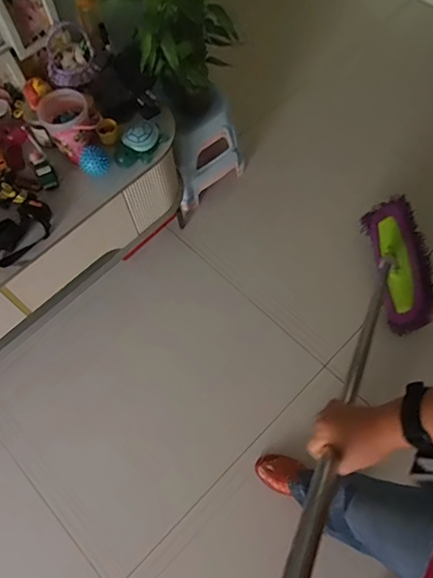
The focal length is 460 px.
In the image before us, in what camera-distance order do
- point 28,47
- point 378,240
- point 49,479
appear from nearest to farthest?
point 28,47 < point 49,479 < point 378,240

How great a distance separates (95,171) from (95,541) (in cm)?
93.8

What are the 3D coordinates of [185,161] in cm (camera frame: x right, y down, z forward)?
(-9.7, -40.1, 143.6)

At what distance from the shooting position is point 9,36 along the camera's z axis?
105.6 cm

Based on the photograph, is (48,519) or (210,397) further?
(210,397)

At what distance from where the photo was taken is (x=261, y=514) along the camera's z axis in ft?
4.528

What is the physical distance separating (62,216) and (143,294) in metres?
0.535

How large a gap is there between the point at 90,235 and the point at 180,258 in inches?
14.35

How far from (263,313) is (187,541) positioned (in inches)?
27.12

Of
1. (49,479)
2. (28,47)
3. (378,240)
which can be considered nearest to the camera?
(28,47)

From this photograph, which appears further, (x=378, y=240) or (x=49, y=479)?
(x=378, y=240)

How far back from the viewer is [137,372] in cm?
152.6

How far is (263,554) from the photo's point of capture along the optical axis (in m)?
1.323

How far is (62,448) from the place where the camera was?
4.308 feet

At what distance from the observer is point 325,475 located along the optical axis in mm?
502

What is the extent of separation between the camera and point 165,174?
1.310 m

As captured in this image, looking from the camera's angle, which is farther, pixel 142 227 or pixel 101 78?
pixel 142 227

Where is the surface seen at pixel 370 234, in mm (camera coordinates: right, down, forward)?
(478, -170, 1425)

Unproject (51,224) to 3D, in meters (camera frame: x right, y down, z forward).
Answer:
(-0.380, -0.148, 1.053)

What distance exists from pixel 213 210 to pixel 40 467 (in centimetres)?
99.8

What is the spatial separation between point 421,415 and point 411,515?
290 millimetres

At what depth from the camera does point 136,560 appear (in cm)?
120.5

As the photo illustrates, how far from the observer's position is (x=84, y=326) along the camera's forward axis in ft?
4.944
